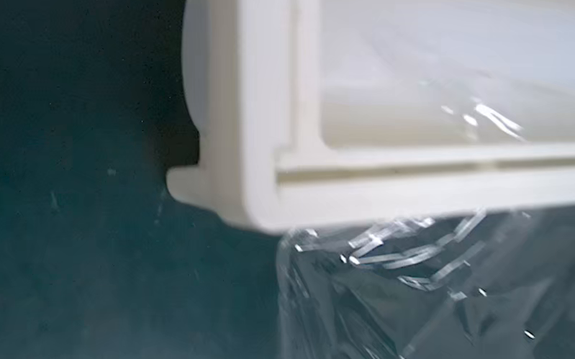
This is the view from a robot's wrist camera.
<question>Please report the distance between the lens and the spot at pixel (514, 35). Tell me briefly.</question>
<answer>About 15.9 cm from the camera.</answer>
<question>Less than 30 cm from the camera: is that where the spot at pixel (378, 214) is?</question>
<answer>Yep</answer>
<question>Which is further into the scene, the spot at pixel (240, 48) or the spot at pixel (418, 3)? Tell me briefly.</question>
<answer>The spot at pixel (418, 3), by depth.</answer>
